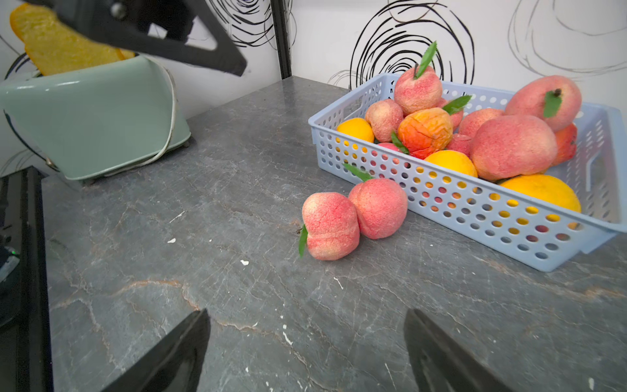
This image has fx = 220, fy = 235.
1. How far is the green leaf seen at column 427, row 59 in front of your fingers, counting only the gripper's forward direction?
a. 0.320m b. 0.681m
a. 0.320m
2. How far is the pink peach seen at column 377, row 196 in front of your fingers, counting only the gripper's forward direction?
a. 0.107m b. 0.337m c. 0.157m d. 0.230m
c. 0.157m
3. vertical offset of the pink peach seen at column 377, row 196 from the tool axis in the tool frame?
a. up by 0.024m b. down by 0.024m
b. down by 0.024m
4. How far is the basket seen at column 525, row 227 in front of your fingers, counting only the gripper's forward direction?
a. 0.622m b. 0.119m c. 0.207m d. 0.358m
b. 0.119m
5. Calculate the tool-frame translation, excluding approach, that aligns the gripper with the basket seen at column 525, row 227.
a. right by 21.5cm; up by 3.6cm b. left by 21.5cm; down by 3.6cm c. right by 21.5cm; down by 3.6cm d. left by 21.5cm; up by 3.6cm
c. right by 21.5cm; down by 3.6cm
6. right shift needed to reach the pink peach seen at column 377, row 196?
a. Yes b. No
a. Yes
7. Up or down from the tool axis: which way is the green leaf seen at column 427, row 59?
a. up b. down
a. up
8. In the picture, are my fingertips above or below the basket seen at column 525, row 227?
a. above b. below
b. below
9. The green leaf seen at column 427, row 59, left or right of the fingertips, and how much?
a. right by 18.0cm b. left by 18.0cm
a. right by 18.0cm
